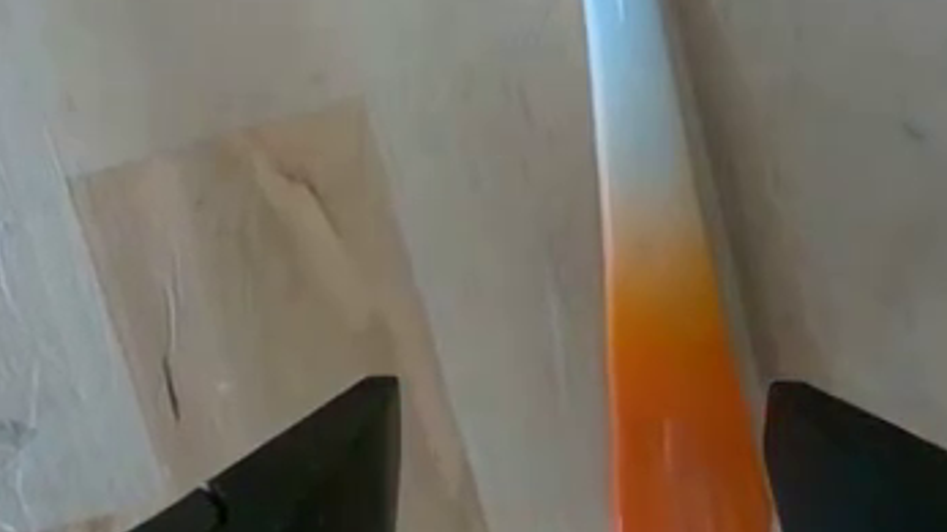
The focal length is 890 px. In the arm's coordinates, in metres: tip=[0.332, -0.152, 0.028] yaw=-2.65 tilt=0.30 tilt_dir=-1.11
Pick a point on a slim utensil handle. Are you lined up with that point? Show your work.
Slim utensil handle: at (691, 484)
Going straight down, the gripper lands at: (575, 386)
Offset right in the picture ≈ 0.016 m
Offset up in the picture ≈ -0.013 m
Picture right, in the arm's axes = (cos(yaw), sin(yaw)) = (cos(-2.65), sin(-2.65)) = (-0.882, -0.472)
Picture up, in the arm's axes = (-sin(yaw), cos(yaw)) = (0.472, -0.882)
Move = offset right × picture right + offset up × picture up = 0.016 × (-0.882, -0.472) + (-0.013) × (0.472, -0.882) = (-0.020, 0.004) m
Goal = tip + move = (0.332, -0.152) + (-0.020, 0.004) = (0.312, -0.148) m
Length of the move = √((-0.020)² + 0.004²) = 0.02040 m
Lined up (within 0.02 m)? 0.02040 ≥ 0.02, so no
